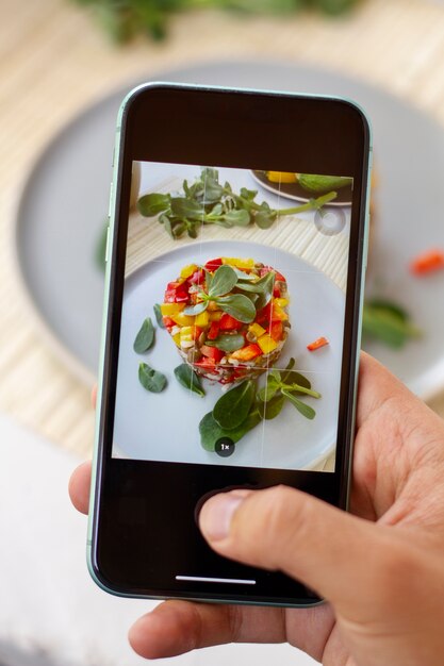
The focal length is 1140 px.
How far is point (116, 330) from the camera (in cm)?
33.5
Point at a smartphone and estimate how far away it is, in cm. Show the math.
Position in the image: (225, 326)
Opposite edges: (186, 598), (259, 92)
Apparent size = √((259 − 186)² + (598 − 92)²) = 511 px
Real size ≈ 15.1 cm
Depth = focal length × real size ÷ apparent size = 1140 × 15.1 ÷ 511 = 33.7 cm
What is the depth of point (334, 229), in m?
0.340
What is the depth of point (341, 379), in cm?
33.7
